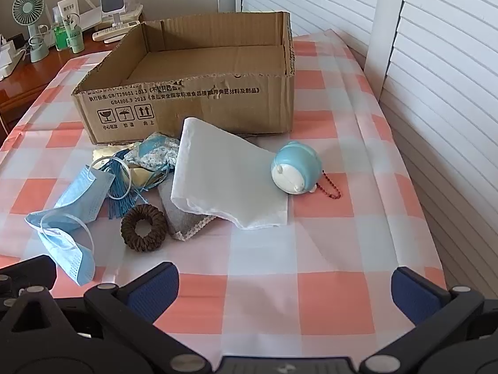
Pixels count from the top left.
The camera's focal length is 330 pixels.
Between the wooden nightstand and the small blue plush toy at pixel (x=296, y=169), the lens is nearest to the small blue plush toy.
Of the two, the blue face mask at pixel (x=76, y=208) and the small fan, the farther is the small fan.
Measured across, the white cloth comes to 10.6 centimetres.
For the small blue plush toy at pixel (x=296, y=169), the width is 4.4 centimetres.
